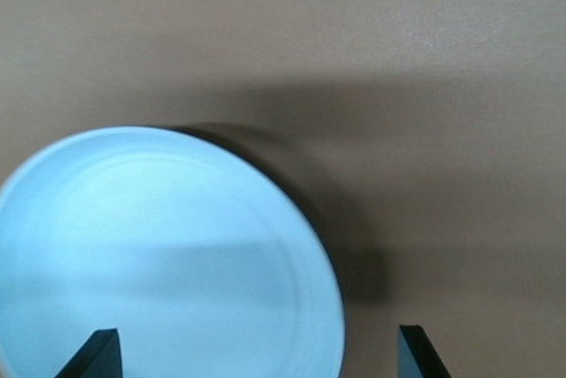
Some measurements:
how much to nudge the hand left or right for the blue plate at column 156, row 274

6.4cm left.

